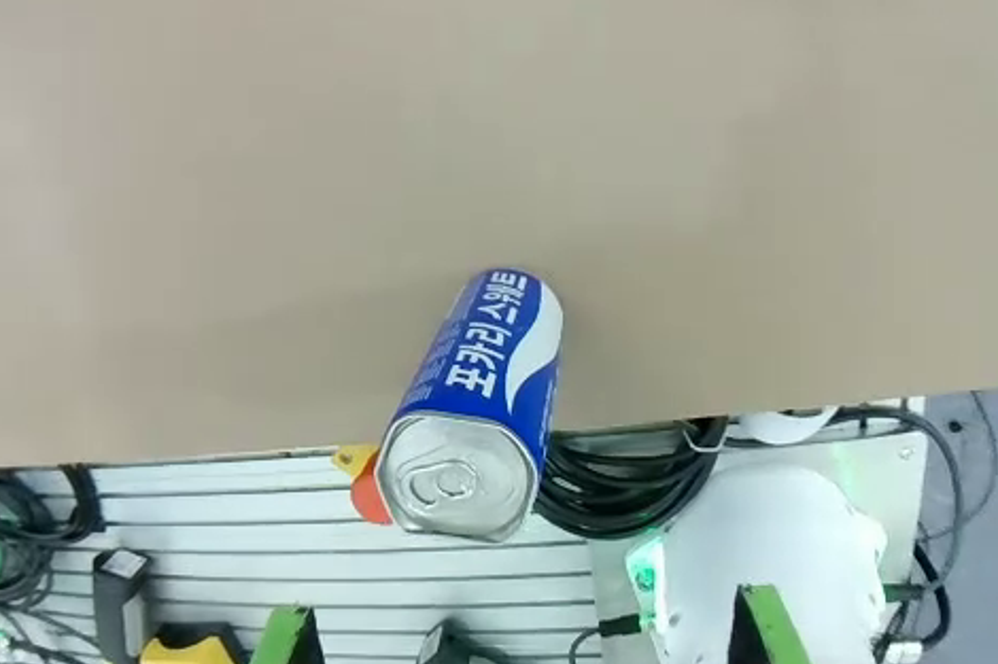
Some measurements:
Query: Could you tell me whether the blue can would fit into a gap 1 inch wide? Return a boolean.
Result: false
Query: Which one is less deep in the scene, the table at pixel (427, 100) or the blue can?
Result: the blue can
